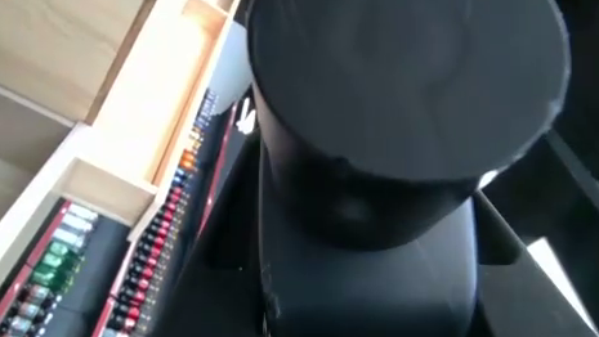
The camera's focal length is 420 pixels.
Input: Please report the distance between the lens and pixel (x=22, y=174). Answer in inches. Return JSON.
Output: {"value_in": 29.9}
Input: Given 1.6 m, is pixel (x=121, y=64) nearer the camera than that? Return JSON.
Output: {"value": true}
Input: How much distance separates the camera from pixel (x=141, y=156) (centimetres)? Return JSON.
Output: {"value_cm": 101.0}
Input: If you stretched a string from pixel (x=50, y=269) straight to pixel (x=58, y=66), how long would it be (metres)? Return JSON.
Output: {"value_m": 0.359}
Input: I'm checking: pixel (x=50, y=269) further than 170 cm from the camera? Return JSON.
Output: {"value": false}
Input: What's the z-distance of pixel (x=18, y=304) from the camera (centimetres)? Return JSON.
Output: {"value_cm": 67.7}
